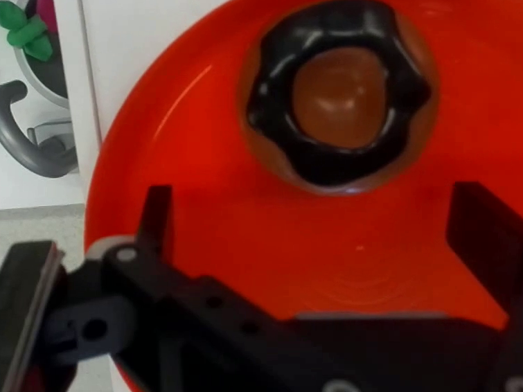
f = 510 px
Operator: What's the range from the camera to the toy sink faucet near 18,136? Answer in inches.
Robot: 16.9 in, roughly.
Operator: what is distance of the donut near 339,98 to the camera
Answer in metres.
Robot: The camera is 0.148 m from the donut near 339,98.
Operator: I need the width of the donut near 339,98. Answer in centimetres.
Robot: Best guess: 5.8 cm.
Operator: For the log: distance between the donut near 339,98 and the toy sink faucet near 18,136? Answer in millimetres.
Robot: Best guess: 348 mm.
